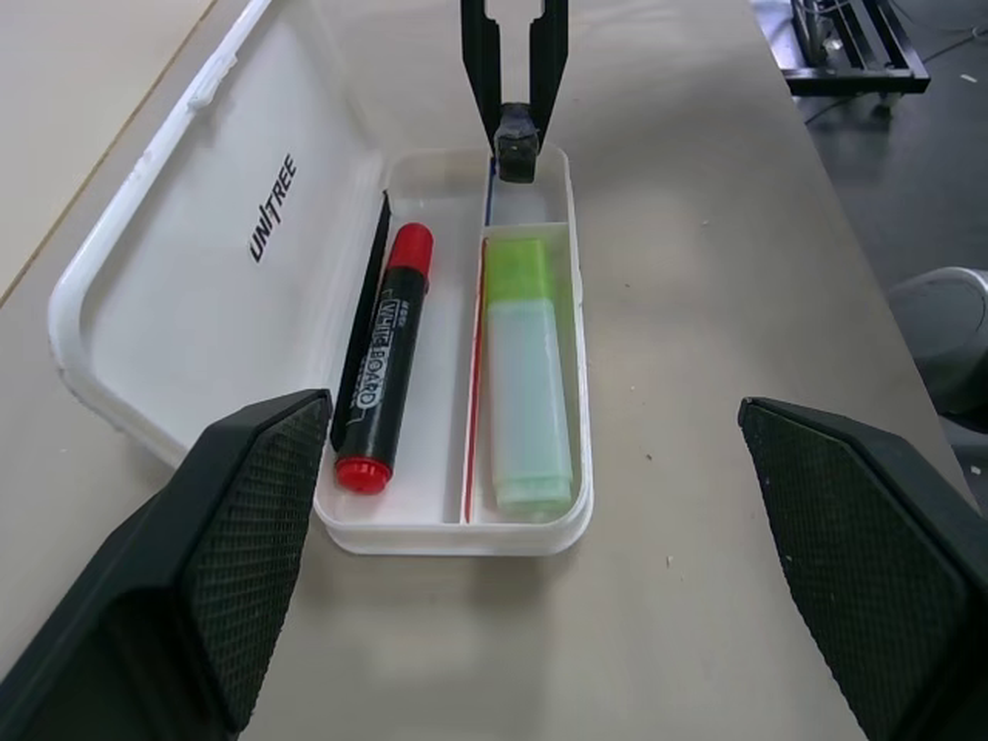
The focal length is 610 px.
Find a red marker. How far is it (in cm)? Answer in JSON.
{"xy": [365, 463], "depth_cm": 18.6}
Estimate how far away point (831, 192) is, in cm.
26.4
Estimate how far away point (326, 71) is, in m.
0.239
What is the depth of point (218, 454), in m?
0.073
